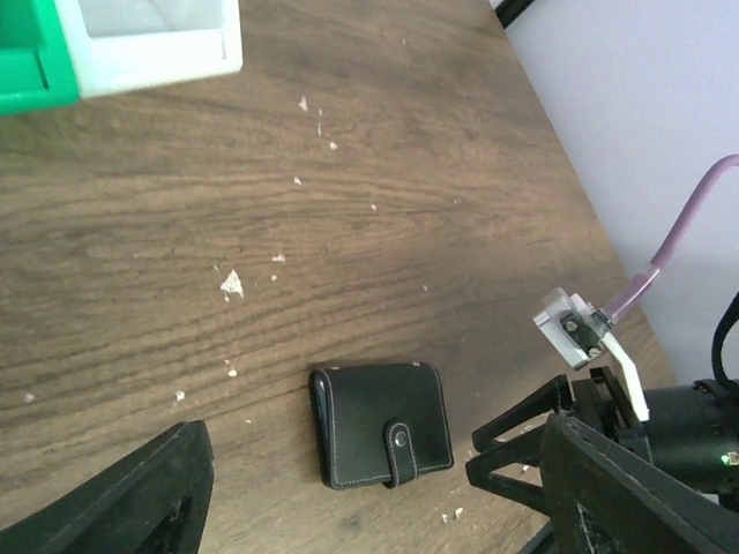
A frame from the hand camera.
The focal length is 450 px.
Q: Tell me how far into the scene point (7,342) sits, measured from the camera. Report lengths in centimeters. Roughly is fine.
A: Approximately 22 cm
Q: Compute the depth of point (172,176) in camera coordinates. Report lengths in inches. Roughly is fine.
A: Approximately 12 in
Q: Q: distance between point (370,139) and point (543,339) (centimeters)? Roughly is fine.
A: Approximately 28 cm
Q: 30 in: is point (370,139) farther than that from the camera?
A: Nope
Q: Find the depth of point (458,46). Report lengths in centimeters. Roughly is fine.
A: Approximately 64 cm
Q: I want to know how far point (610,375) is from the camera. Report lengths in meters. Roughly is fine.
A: Approximately 0.29 m
